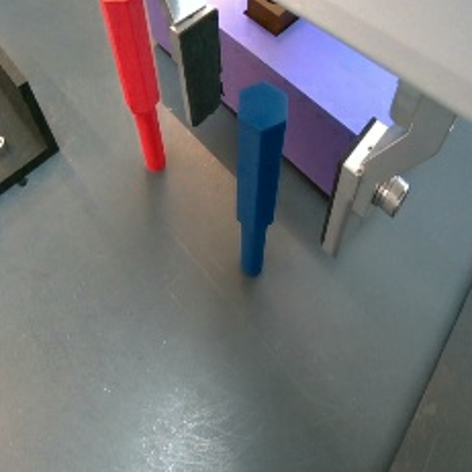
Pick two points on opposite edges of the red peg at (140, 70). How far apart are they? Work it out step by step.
Physical size ≈ 1.9 cm
Endpoints: (122, 75), (154, 67)
Size in the image = √((154 - 122)² + (75 - 67)²) = 33 px
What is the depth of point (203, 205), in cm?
23.1
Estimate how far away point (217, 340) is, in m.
0.190
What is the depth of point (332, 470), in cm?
16.4
